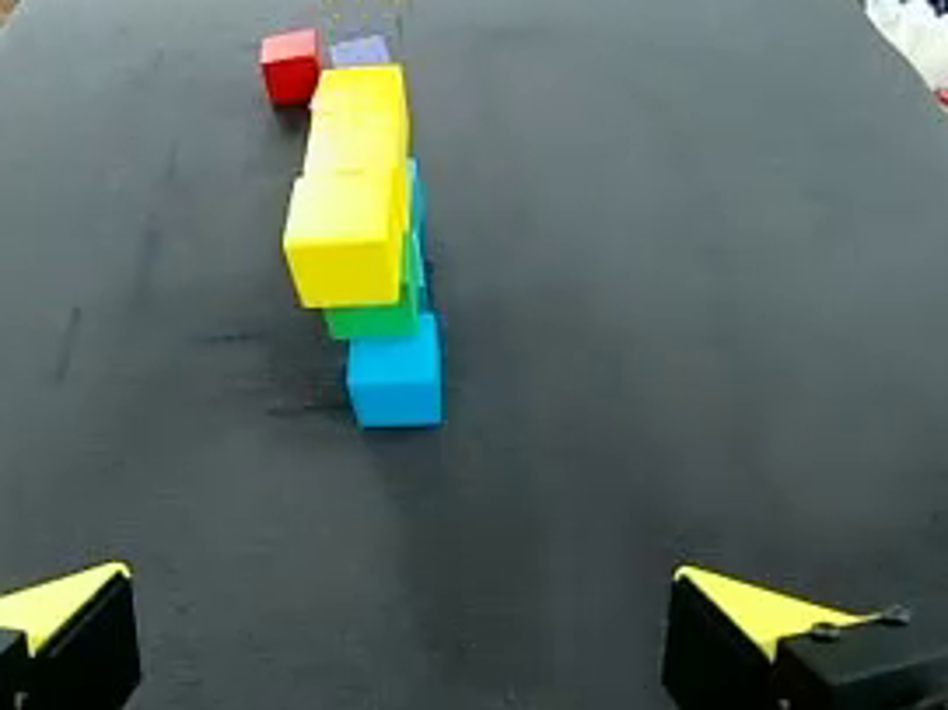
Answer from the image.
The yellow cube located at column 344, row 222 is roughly 1.4 inches across.
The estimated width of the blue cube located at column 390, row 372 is 1.2 inches.
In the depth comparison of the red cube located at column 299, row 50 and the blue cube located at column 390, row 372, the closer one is the blue cube.
